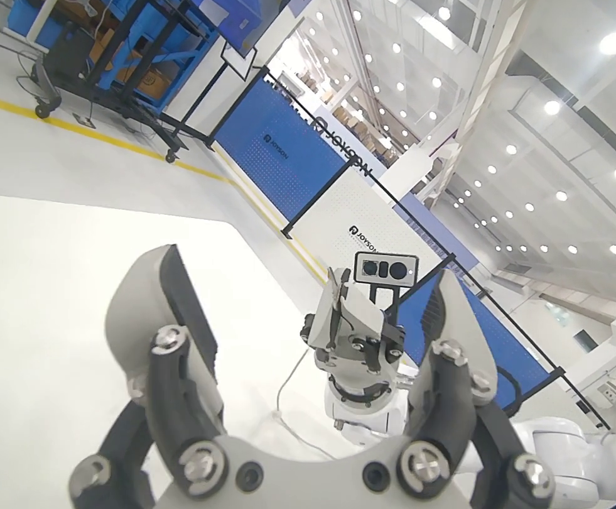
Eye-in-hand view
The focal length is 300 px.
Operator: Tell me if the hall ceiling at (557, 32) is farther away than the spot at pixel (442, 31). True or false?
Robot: false
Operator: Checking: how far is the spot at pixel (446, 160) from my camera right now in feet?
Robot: 18.5 ft
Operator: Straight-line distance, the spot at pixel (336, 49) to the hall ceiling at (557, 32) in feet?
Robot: 12.7 ft
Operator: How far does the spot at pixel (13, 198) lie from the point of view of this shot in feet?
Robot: 1.1 ft
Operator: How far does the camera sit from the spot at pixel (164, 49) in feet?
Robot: 7.8 ft
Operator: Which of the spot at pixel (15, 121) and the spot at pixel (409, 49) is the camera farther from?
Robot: the spot at pixel (409, 49)
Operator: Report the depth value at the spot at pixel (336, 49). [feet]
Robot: 18.8 ft
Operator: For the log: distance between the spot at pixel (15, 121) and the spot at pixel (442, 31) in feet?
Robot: 15.9 ft
